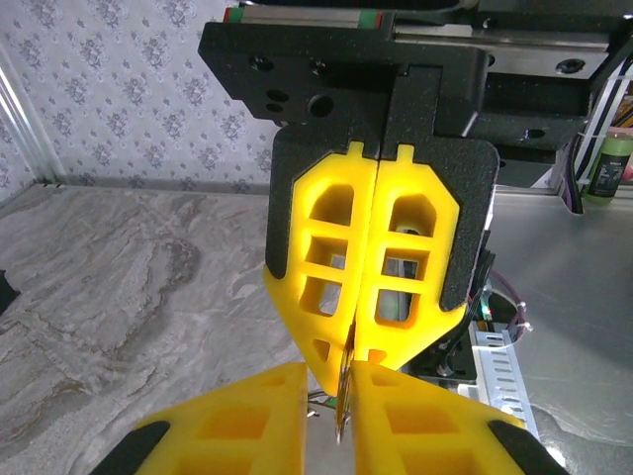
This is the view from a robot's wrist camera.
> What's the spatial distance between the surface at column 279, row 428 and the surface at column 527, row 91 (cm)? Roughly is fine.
10 cm
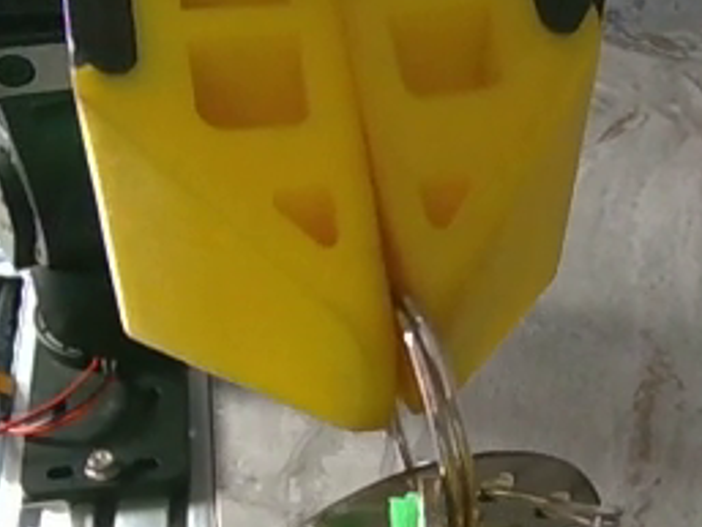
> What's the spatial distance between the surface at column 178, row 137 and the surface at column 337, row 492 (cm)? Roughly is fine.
38 cm
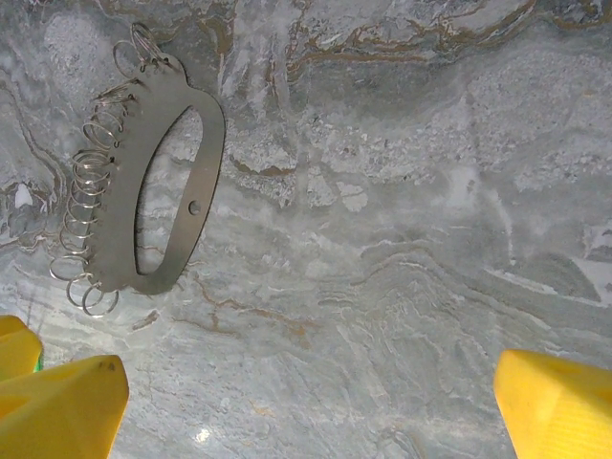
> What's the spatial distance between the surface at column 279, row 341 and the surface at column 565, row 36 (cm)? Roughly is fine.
18 cm
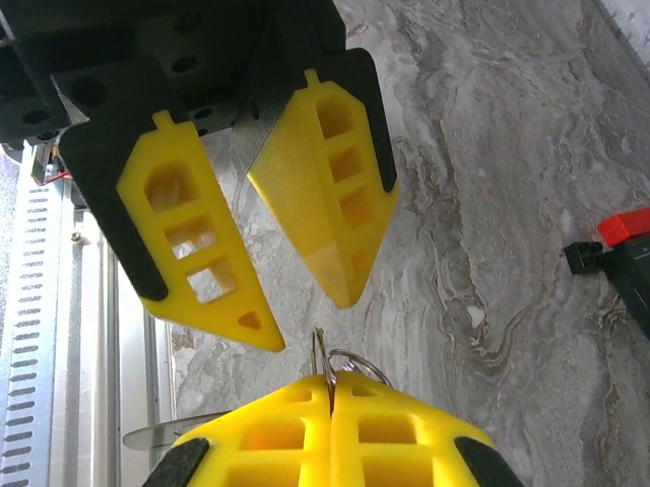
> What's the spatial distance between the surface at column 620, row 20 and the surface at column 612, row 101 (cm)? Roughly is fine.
21 cm
